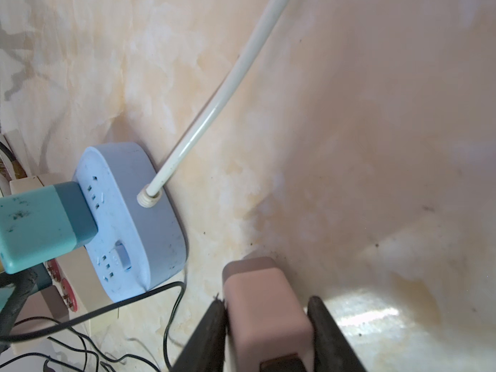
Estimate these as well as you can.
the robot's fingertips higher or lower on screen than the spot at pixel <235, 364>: higher
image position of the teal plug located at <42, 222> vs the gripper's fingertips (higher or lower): higher
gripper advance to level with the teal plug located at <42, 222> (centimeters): 6
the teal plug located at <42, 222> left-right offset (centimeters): left: 14
